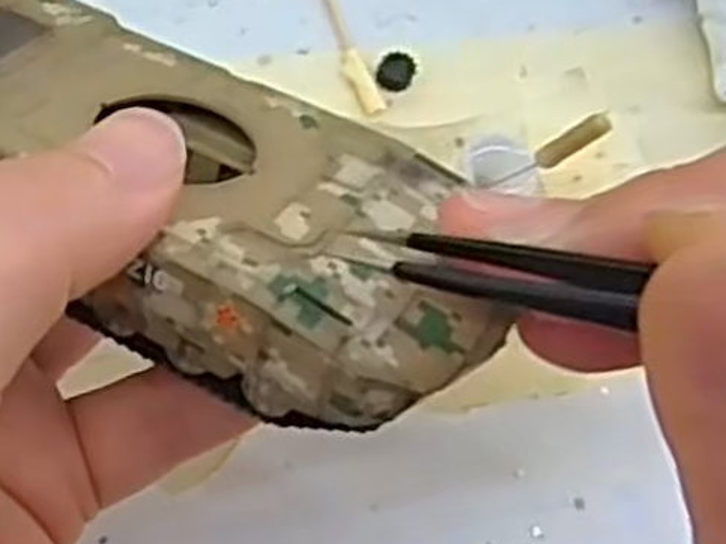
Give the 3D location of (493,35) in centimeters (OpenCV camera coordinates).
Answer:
(3.0, -6.0, 29.6)

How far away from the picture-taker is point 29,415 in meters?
0.177

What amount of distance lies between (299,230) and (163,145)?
0.072 feet

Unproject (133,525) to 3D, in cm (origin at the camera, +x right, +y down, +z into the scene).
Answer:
(-4.7, 5.2, 22.7)

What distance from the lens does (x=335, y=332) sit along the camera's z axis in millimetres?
141

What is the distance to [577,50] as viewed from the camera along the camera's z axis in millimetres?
300

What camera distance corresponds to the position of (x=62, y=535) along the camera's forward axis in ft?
0.583

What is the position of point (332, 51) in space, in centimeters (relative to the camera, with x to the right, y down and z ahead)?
(-0.9, -5.4, 28.0)

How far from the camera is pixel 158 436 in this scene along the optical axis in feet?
0.584

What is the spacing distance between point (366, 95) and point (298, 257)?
0.136m

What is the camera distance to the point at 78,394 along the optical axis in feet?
0.611

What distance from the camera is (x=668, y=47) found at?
1.007 feet

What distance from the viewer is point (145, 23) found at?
270 millimetres

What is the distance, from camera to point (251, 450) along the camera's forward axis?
9.43 inches

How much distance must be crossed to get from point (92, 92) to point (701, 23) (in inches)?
7.42
